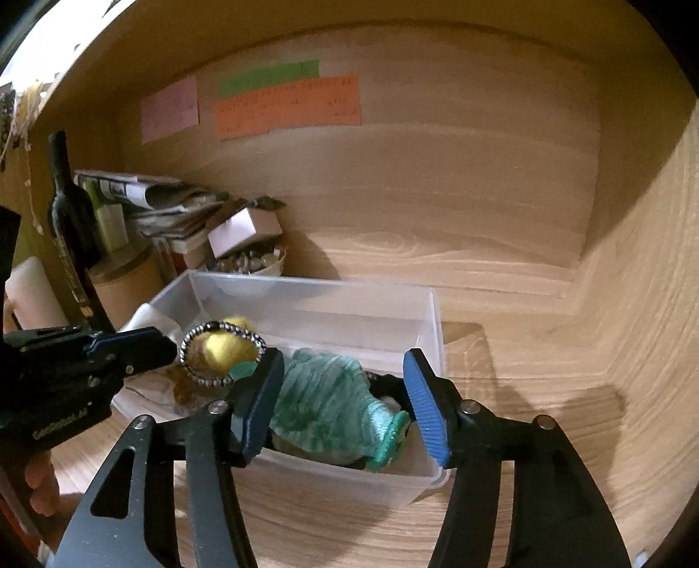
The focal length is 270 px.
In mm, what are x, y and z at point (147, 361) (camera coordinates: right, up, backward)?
(-110, -40, -120)

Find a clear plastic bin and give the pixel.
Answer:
(433, 332)

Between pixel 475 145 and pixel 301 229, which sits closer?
pixel 475 145

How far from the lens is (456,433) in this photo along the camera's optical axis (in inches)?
2.61

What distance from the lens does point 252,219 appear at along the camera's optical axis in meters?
0.29

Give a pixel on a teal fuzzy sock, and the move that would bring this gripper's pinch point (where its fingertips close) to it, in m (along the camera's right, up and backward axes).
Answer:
(332,402), offset (-0.006, -0.023, -0.006)

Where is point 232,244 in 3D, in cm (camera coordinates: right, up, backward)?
(-13.2, 5.5, -30.3)

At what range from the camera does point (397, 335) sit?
0.801 feet

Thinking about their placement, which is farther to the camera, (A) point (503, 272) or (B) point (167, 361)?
(A) point (503, 272)

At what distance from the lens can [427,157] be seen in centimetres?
27.1

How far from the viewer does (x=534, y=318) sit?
0.28 metres

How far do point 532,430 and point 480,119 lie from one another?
30.3 centimetres

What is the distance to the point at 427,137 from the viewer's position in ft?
0.85

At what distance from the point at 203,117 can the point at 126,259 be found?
232mm

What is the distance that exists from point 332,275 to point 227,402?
30.9 cm

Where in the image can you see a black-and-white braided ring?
(221,354)

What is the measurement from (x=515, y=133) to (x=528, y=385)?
0.890 ft

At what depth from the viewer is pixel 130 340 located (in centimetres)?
11.4

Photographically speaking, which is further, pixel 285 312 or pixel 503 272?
pixel 503 272

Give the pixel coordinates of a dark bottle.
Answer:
(70, 218)

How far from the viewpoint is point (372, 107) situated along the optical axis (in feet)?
0.83
